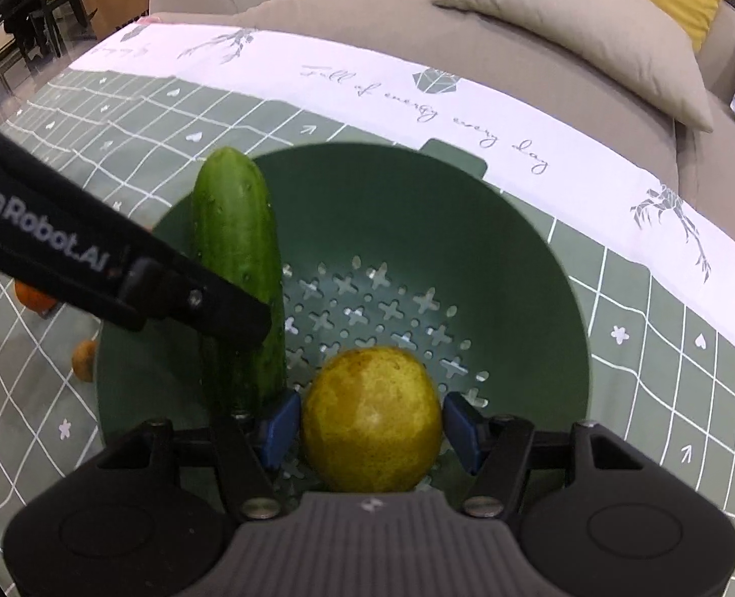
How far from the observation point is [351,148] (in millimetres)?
176

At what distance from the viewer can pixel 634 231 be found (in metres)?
0.263

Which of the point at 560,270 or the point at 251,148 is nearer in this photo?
the point at 560,270

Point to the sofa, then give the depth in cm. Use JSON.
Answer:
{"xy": [570, 84], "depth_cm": 36.5}

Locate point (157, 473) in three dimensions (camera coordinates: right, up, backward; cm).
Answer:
(-4.2, -3.4, -6.1)

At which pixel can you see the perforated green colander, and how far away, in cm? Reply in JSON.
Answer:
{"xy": [530, 292], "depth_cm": 15.9}

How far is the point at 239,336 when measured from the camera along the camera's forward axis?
0.375ft

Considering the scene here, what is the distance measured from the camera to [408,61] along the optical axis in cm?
37.2

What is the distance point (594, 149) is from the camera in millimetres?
311

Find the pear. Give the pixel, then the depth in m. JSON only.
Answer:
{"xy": [371, 417], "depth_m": 0.117}

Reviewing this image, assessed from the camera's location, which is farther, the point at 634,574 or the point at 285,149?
the point at 285,149

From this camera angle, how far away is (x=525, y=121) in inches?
12.62

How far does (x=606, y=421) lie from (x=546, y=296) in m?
0.107

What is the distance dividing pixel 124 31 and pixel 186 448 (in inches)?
31.67

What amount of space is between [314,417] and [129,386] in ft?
0.268

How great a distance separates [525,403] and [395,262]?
11.0cm

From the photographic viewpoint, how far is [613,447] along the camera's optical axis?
0.068 m

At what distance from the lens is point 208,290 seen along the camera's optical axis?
98mm

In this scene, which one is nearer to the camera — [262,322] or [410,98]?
[262,322]

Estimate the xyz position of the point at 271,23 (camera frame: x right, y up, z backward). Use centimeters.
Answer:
(-14.3, 40.6, -43.7)
